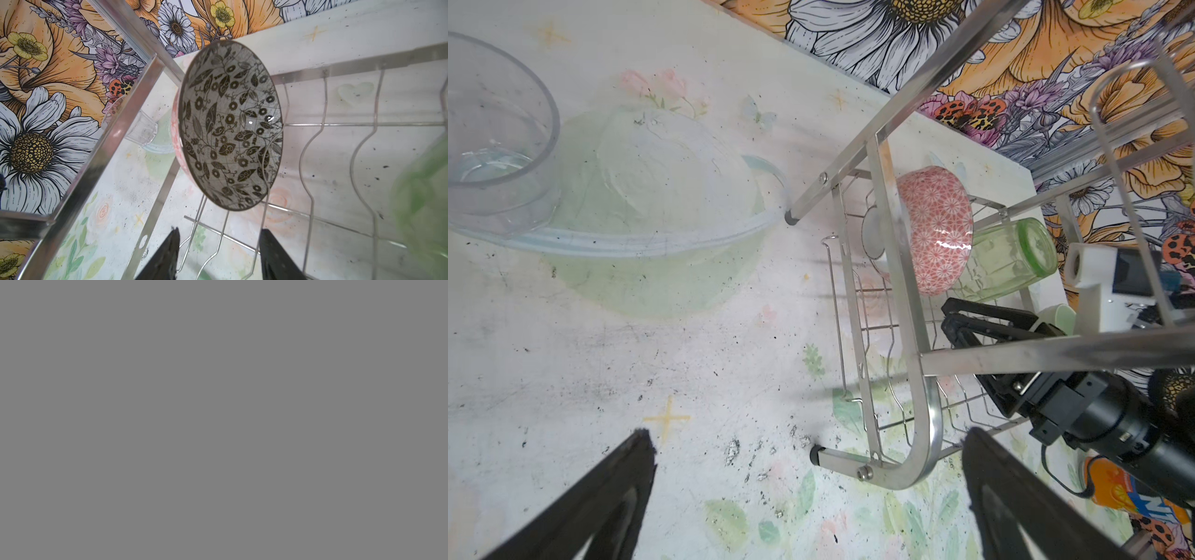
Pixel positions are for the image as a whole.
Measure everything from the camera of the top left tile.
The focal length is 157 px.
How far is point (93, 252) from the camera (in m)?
0.315
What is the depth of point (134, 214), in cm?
29.9
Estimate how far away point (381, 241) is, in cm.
12.9
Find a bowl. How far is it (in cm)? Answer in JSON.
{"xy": [230, 126], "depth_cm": 17.2}
